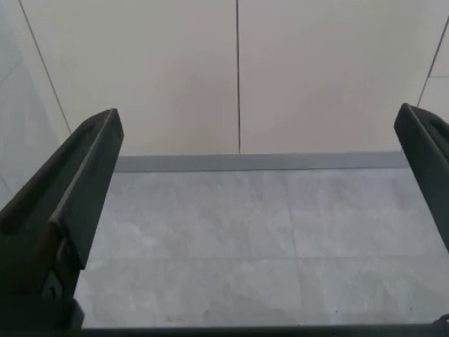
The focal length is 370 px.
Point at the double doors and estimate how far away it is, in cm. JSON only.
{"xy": [234, 41], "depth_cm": 75.5}
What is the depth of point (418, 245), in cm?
86.4
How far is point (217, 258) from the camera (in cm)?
85.0
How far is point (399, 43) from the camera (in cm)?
75.7
